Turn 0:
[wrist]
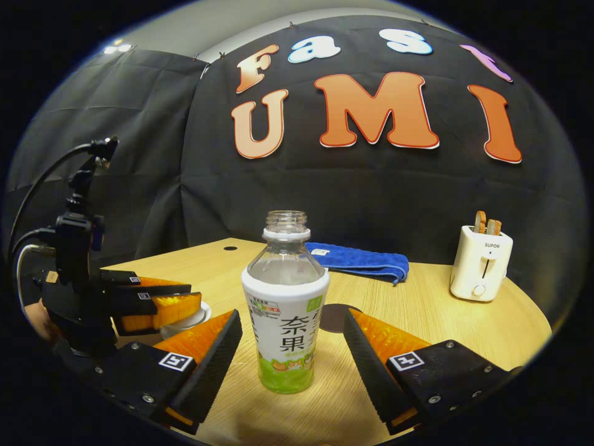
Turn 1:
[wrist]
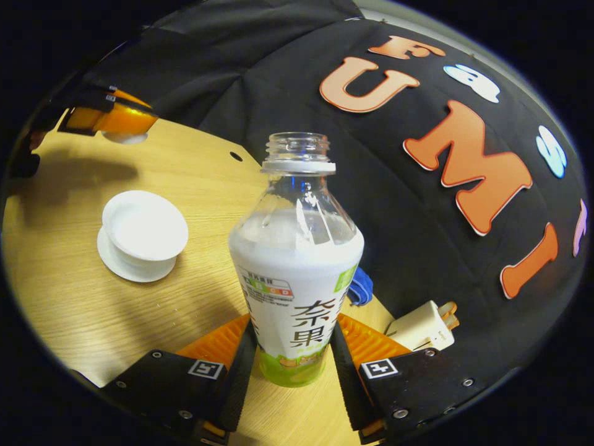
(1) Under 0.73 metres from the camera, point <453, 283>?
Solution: yes
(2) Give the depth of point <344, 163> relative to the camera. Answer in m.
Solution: 0.542
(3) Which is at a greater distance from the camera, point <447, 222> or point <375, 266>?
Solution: point <375, 266>
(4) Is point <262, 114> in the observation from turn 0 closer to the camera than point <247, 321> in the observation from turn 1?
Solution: no
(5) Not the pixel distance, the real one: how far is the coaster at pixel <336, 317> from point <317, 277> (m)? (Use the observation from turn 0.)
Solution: 0.261
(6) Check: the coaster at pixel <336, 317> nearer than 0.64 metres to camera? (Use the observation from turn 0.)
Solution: yes
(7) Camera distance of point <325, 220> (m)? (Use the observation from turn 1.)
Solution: 0.074
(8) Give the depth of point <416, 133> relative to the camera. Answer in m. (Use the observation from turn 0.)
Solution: 0.411
